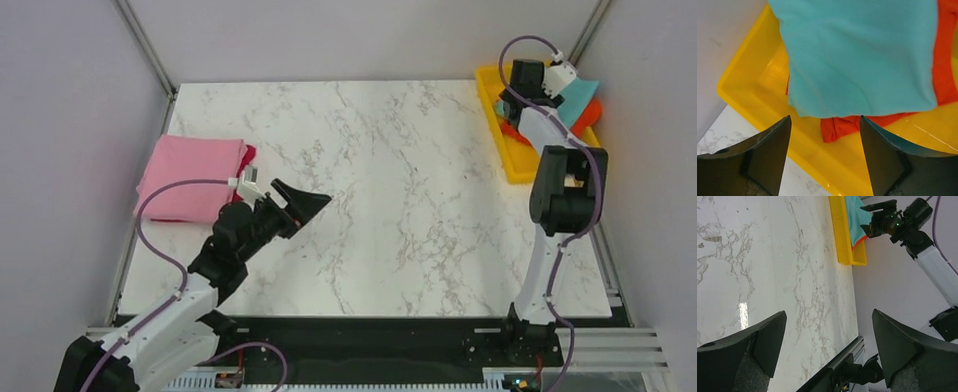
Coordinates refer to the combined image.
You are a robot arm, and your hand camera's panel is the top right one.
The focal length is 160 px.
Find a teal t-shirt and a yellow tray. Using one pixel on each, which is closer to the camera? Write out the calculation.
Teal t-shirt: pixel (859, 53), depth ≈ 20.1 cm
Yellow tray: pixel (758, 93), depth ≈ 27.2 cm
Depths: 20.1 < 27.2
Closer to the camera: teal t-shirt
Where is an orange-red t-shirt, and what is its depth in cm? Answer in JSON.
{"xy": [840, 125], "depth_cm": 22.8}
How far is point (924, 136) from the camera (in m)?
0.215
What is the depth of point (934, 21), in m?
0.153
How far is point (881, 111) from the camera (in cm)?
20.5
